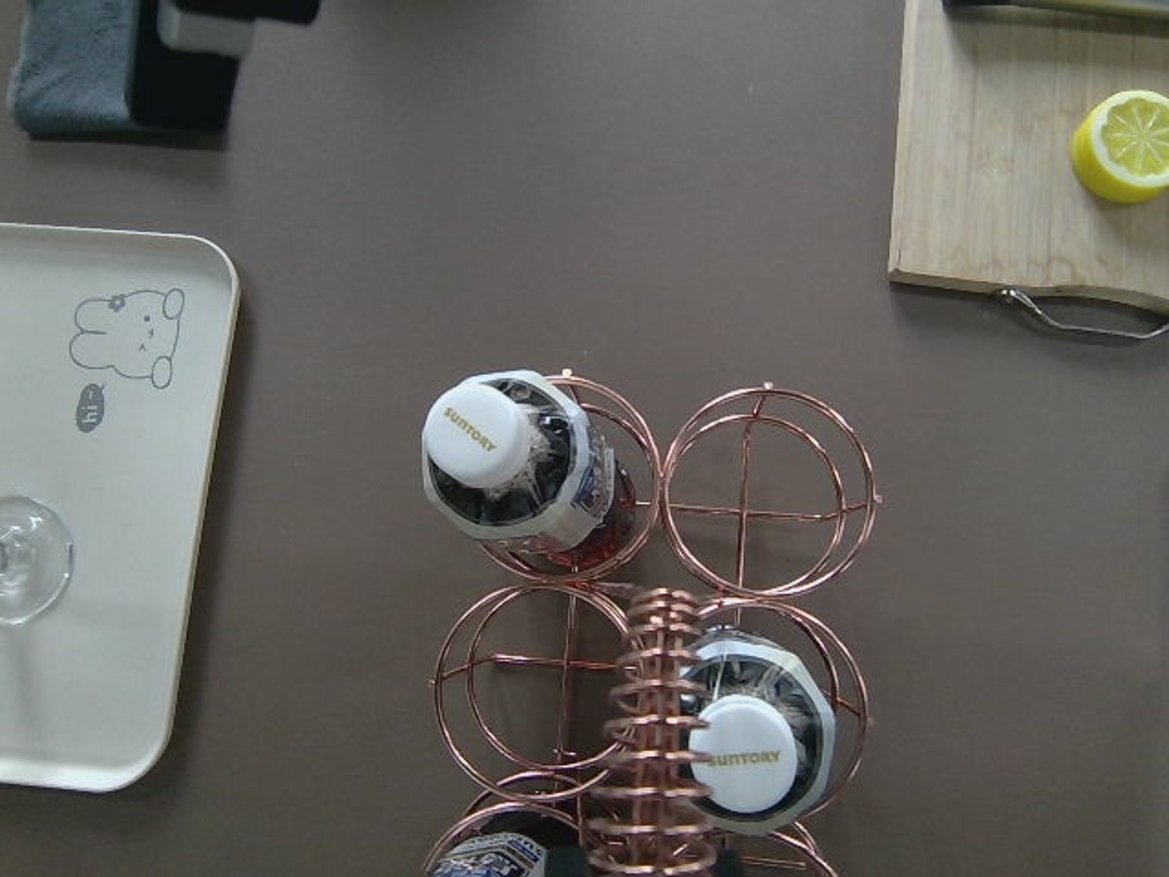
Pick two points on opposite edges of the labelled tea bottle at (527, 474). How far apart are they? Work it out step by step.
Physical span ≈ 5.8 cm
Opposite edges: (467, 534), (588, 414)
Span in pixels = √((588 - 467)² + (534 - 414)²) = 170 px
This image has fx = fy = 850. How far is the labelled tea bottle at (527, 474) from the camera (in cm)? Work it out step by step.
Depth = focal length · physical span / span in pixels = 850 · 5.8 / 170 = 29.0 cm
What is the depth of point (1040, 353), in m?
0.483
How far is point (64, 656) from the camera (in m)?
0.461
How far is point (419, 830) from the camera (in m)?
0.445
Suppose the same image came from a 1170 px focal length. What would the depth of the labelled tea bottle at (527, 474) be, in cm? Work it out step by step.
Depth = focal length · physical span / span in pixels = 1170 · 5.8 / 170 = 39.9 cm
